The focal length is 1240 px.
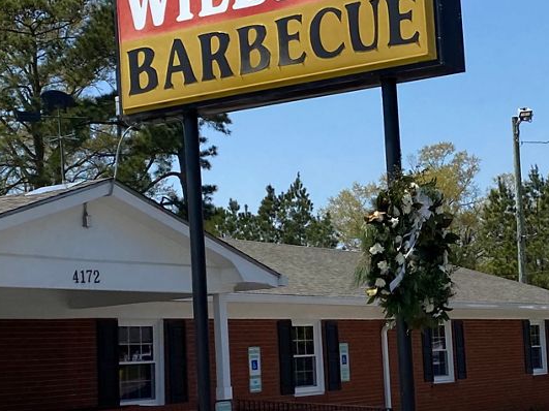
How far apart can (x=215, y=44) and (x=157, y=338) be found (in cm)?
637

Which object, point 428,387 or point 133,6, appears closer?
point 133,6

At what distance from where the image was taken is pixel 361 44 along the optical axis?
1193 centimetres

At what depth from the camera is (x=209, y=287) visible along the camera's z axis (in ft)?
49.5

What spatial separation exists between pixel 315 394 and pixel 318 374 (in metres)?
0.45

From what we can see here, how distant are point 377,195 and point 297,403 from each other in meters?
8.54

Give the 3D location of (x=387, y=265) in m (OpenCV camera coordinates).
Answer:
(1.04, 0.56, 11.44)

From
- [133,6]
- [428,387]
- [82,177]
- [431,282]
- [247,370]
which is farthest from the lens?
[82,177]

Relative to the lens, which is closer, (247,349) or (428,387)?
(247,349)

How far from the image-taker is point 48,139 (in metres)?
37.8

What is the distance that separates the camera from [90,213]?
1351 cm

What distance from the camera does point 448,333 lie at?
2557 centimetres

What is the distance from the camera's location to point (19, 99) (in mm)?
38577

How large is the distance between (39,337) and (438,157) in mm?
45859

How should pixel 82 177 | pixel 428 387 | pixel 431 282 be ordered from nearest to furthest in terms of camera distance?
1. pixel 431 282
2. pixel 428 387
3. pixel 82 177

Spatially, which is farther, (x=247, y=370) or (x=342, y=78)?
(x=247, y=370)

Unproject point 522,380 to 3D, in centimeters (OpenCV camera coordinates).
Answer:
(570, 403, 2847)

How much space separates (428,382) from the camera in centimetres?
2440

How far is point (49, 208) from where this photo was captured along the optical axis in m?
12.8

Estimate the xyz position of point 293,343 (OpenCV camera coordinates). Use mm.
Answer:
(319, 2363, 21204)

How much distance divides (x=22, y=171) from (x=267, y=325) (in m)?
20.2

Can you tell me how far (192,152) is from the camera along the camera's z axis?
13.2 m

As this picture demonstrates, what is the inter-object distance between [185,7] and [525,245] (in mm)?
40840
